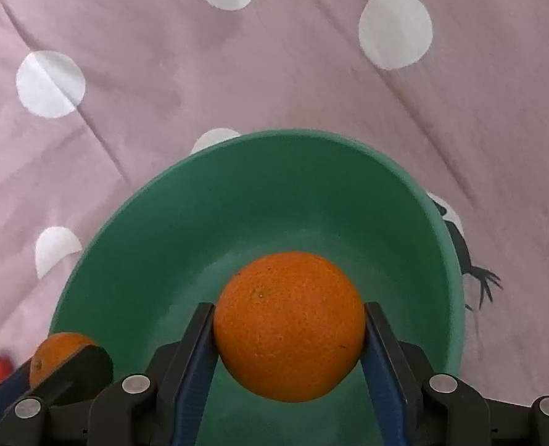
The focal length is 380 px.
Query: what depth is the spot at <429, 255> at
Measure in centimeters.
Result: 13.5
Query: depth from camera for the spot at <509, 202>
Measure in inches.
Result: 8.7
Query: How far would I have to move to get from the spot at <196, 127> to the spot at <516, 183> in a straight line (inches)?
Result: 11.2
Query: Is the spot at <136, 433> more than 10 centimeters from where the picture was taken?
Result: no
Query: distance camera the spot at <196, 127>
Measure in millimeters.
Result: 357
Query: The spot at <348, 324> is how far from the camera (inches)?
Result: 3.8
